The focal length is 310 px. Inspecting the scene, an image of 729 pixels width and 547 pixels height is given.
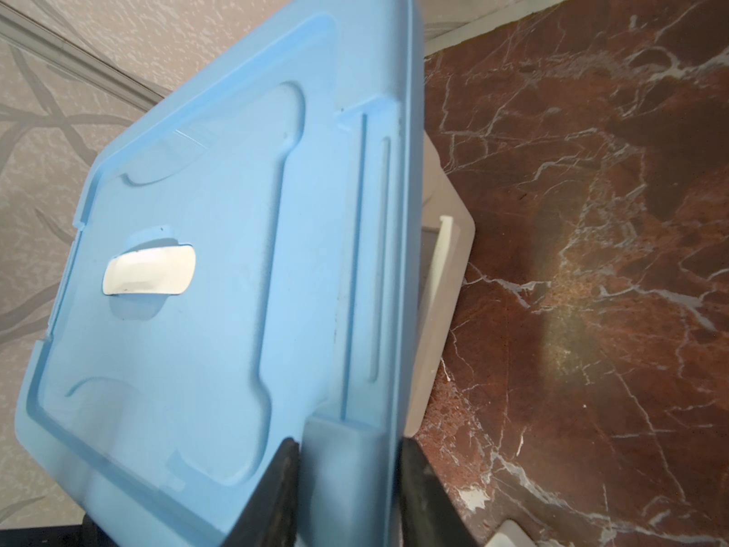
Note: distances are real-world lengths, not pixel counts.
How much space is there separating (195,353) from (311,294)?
73mm

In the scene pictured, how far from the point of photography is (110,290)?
0.195 m

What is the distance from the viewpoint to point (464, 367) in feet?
0.831

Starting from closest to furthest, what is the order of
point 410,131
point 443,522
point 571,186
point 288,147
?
1. point 443,522
2. point 410,131
3. point 288,147
4. point 571,186

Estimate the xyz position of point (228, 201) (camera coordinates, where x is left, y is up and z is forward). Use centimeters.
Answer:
(6.8, 3.3, 14.9)

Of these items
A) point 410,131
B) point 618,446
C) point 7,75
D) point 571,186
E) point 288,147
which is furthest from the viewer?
point 7,75

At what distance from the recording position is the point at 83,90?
486mm

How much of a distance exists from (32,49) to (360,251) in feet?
2.193

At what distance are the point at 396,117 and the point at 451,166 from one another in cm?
21.3

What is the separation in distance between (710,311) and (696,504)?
0.096 meters

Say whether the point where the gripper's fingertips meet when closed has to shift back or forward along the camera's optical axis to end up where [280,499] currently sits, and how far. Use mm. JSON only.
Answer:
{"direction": "back", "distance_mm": 25}

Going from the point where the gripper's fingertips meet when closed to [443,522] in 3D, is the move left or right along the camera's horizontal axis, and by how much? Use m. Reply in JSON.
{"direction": "right", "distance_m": 0.023}

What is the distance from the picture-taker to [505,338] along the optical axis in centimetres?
24.0

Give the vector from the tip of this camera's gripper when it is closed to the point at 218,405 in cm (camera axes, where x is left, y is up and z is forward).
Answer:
(5.3, 0.0, 3.0)

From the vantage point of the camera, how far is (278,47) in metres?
0.144

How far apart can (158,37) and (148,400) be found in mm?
491

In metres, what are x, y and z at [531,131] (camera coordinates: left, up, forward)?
(-0.132, 0.105, 0.256)

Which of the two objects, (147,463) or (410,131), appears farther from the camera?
(147,463)

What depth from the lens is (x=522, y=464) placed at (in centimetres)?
22.0

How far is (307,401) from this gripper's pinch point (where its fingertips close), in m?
0.018

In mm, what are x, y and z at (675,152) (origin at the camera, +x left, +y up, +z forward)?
(-191, 70, 205)

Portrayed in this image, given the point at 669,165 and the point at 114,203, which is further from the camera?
the point at 114,203

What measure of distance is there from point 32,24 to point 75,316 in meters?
0.480

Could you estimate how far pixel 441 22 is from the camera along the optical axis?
336 millimetres

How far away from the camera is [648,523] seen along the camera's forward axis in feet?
0.599

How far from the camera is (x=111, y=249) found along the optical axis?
8.62 inches

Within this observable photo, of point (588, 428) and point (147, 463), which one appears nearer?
point (147, 463)
